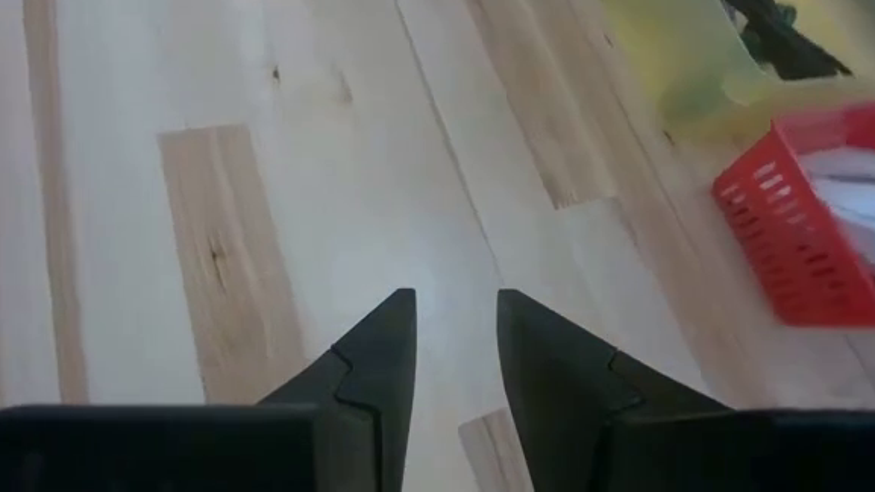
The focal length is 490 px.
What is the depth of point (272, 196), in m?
0.22
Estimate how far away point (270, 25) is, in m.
0.25
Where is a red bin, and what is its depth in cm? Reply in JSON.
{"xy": [822, 286], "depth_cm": 24.2}
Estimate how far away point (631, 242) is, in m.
0.26
